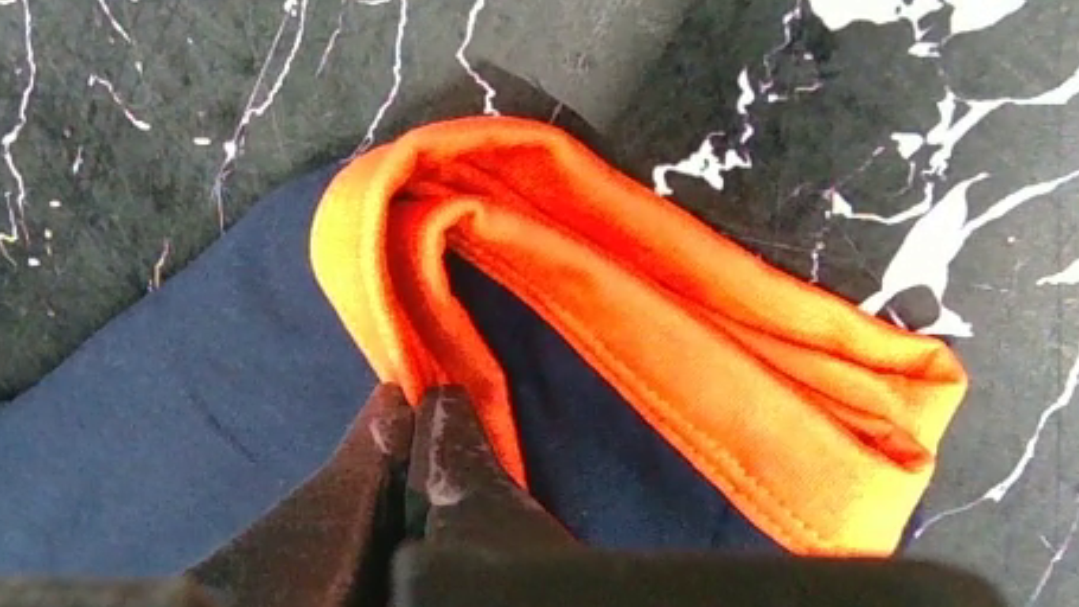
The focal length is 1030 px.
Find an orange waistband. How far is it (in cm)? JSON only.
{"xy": [793, 392], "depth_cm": 13.6}
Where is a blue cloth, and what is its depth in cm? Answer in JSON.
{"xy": [103, 475], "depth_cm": 20.0}
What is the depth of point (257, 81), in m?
0.16
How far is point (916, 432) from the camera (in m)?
0.14
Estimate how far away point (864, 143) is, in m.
0.13
